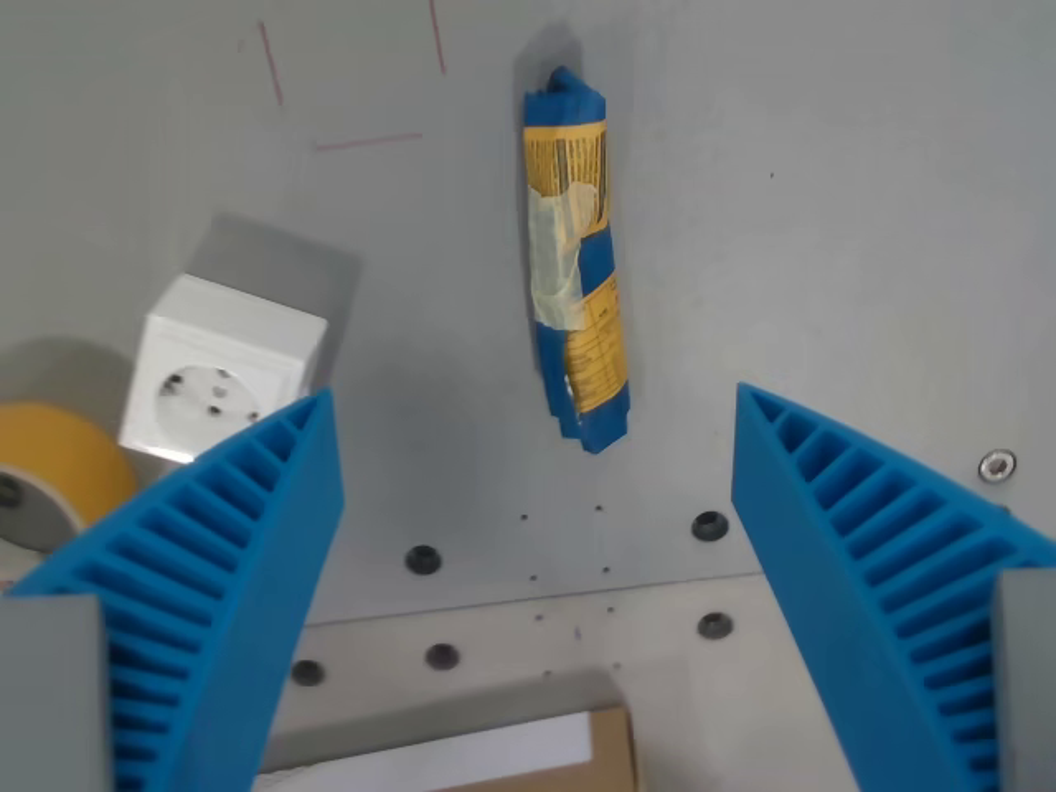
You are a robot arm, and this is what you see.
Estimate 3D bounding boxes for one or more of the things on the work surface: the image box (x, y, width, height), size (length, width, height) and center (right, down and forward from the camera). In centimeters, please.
1. white power socket: [120, 276, 207, 186]; [6.5, 6.4, 5.0]; [-12.5, -0.7, 41.7] cm
2. blue yellow wrapped package: [523, 68, 107, 386]; [15.0, 3.5, 3.4]; [1.9, -5.2, 40.7] cm

